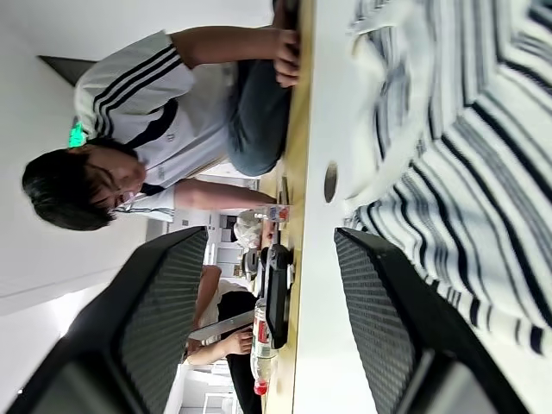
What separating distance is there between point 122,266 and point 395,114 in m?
0.16

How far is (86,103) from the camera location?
0.70 metres

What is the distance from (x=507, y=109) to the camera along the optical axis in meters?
0.10

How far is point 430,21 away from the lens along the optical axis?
136 millimetres

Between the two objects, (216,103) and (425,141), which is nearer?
(425,141)

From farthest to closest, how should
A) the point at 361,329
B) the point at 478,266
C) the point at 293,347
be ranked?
the point at 293,347 → the point at 478,266 → the point at 361,329

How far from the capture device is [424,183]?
0.13 metres

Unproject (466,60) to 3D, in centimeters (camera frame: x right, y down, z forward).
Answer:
(8.4, -7.1, 11.5)

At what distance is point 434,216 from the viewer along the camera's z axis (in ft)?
0.41

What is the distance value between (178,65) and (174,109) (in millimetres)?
118

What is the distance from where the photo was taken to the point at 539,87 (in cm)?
8.6

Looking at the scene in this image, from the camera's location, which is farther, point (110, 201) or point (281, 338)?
point (110, 201)

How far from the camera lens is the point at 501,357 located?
0.331 ft

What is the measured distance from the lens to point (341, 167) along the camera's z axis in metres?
0.29

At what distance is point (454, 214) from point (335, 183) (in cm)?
18.6

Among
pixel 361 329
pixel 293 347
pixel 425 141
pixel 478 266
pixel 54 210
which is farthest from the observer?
pixel 54 210

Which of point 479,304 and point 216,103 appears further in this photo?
point 216,103

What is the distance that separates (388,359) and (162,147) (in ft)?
2.88

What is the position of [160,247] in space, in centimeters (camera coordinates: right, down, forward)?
(-3.3, 0.8, 7.4)

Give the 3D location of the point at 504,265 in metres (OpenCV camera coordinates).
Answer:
(0.084, 0.016, 0.096)

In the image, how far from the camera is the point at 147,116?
738 mm

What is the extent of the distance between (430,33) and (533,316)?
0.14 m

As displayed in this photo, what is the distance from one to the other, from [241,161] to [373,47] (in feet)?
2.00
